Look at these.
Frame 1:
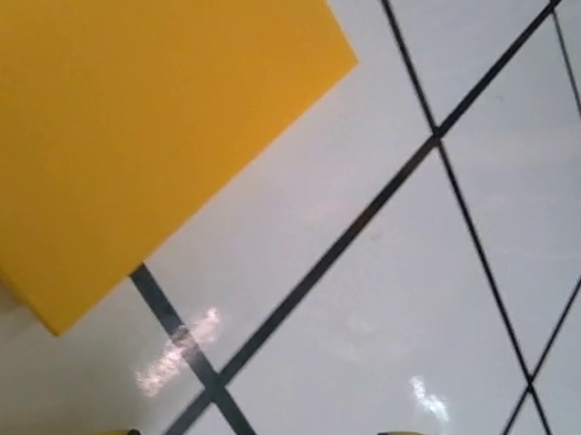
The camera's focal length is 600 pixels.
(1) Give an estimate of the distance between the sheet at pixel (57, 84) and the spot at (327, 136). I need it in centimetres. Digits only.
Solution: 7.0
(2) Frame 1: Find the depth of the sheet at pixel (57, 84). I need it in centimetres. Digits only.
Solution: 9.0
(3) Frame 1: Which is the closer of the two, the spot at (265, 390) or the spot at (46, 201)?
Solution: spot at (46, 201)
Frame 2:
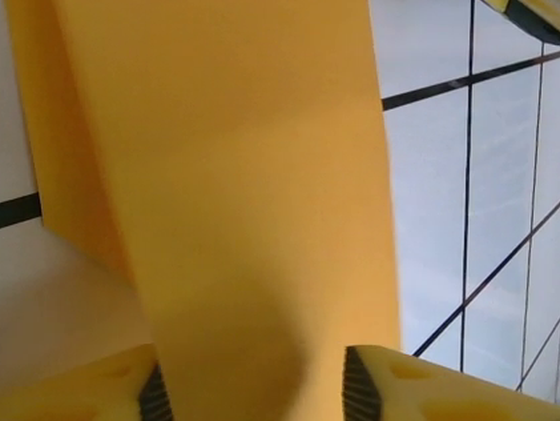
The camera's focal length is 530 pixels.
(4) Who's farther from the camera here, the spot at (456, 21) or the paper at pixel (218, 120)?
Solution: spot at (456, 21)
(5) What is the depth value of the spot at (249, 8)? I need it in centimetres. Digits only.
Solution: 10.7
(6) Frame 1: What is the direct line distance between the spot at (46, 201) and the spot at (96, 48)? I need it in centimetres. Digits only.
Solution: 2.6
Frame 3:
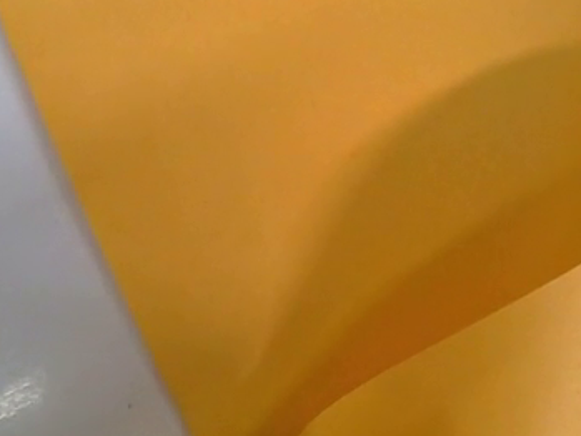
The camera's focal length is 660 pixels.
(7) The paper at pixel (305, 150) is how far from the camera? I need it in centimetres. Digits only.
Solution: 10.3
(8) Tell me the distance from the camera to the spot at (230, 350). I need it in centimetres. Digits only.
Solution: 9.8
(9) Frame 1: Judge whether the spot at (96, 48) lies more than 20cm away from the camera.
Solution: nope
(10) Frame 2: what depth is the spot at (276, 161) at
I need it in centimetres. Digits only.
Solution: 12.3
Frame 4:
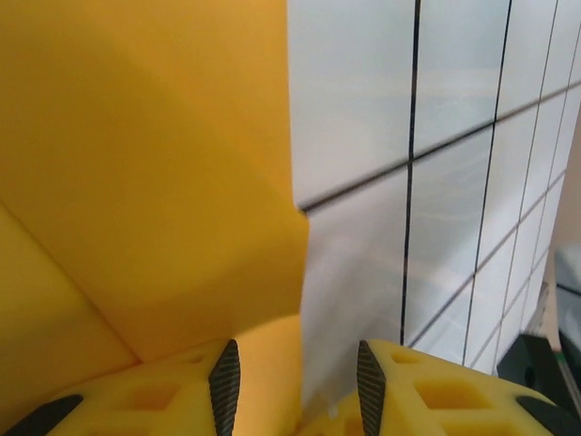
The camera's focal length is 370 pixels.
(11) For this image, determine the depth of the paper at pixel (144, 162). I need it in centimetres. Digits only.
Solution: 6.9
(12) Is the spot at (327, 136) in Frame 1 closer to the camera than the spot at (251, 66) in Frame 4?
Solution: nope
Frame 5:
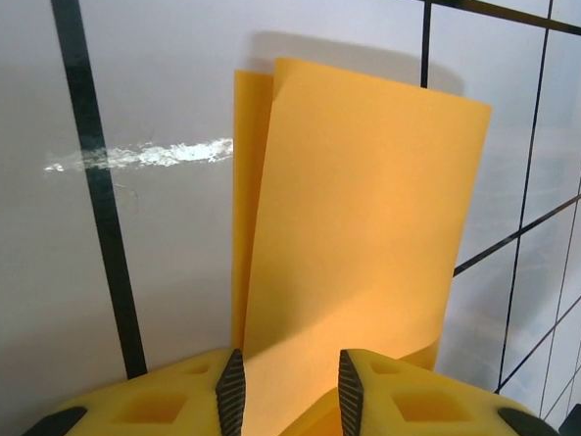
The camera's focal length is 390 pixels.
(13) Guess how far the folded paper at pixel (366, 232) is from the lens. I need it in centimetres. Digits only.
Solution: 11.4
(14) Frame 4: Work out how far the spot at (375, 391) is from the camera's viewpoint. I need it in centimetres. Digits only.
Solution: 7.8
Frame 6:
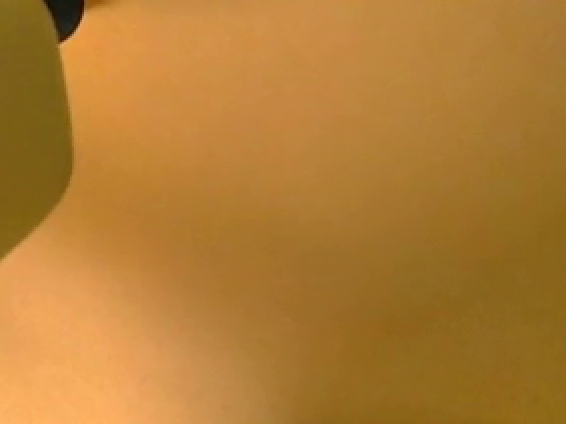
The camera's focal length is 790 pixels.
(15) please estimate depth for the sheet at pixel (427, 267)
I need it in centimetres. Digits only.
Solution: 7.5
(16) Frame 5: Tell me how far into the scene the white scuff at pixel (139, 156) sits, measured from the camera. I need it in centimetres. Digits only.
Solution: 7.0
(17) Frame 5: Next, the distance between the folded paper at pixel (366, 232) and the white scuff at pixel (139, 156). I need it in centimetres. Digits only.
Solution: 6.8
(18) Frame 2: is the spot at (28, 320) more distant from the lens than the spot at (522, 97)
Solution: nope
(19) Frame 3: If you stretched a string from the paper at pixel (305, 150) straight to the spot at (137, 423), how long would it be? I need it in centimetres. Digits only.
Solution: 4.8
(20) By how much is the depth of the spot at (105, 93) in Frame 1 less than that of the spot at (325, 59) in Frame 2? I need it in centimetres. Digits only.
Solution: 3.4
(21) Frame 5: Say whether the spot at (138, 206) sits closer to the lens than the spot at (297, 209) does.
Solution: yep
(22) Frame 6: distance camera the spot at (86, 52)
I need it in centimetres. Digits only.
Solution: 9.3
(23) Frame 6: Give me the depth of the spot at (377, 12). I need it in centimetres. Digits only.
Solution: 7.4
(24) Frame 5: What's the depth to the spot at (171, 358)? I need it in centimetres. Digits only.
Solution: 8.1
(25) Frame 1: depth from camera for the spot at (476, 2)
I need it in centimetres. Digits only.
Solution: 19.6
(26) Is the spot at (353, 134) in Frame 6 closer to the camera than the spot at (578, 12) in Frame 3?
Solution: yep
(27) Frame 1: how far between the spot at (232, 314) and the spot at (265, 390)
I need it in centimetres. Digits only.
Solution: 1.9
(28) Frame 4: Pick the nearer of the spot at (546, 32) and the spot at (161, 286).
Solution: spot at (161, 286)
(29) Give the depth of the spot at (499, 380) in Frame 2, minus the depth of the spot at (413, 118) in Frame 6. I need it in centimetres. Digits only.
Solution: 23.4
